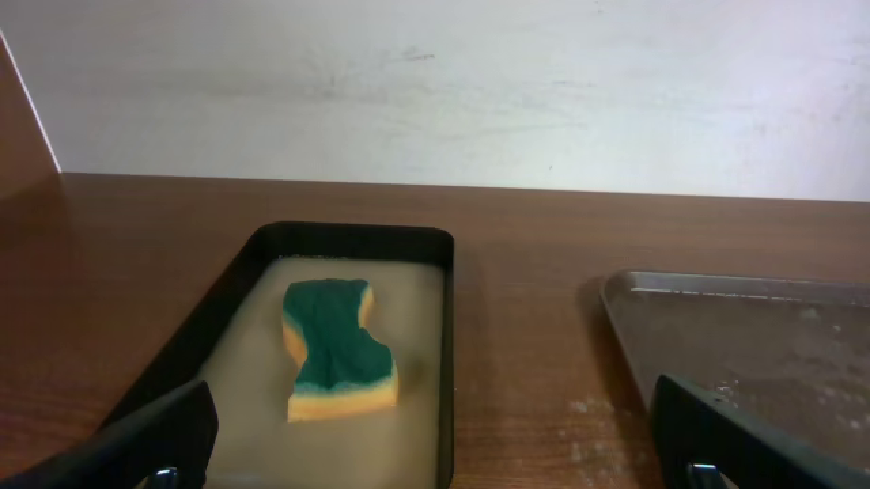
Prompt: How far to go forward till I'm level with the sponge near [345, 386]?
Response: Around 13.5 cm.

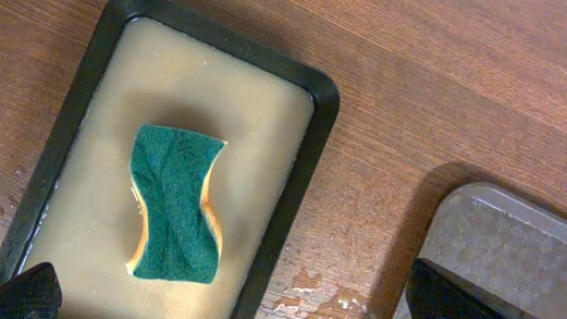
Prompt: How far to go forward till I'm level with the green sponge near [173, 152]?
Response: Around 16.8 cm.

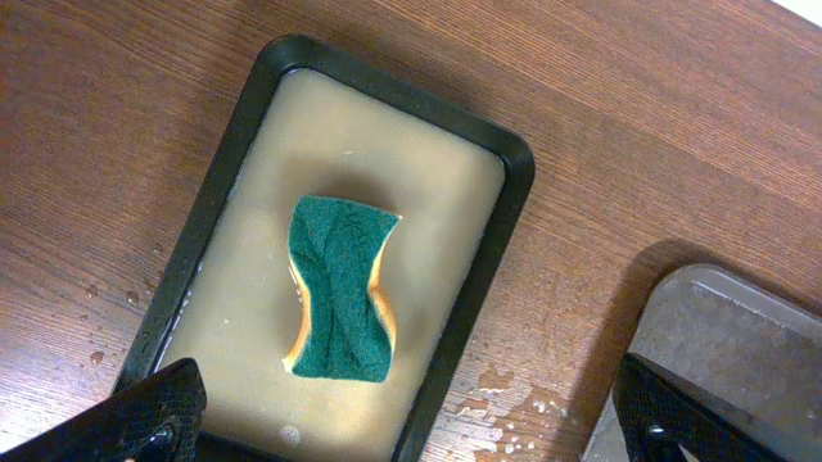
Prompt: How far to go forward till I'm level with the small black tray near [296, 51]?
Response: Around 22.0 cm.

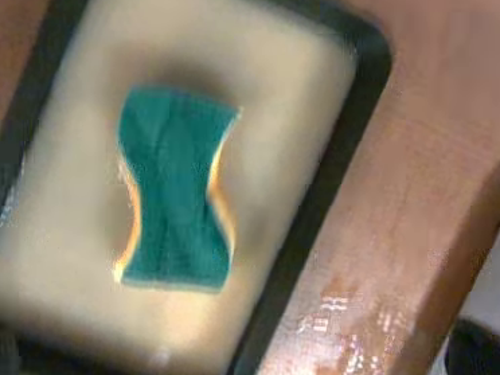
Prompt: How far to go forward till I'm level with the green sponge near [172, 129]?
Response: Around 17.1 cm.

